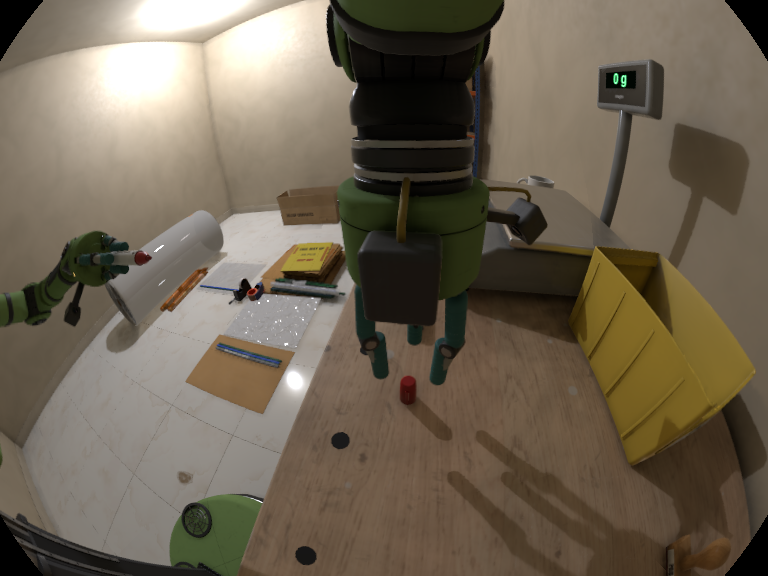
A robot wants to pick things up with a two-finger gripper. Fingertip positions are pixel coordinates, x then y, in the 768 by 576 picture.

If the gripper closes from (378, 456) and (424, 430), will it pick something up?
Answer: No

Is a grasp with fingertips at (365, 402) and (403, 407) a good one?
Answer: No

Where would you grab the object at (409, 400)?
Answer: [[389, 395], [426, 396]]

